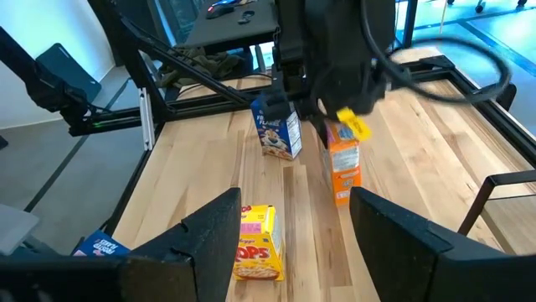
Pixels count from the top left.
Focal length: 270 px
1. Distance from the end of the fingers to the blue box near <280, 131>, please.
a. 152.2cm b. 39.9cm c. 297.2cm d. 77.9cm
b. 39.9cm
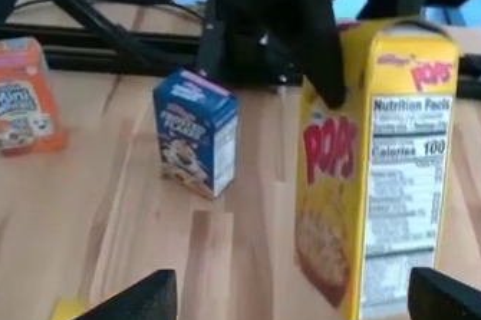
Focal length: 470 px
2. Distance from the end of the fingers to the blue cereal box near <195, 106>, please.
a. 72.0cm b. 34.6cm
b. 34.6cm
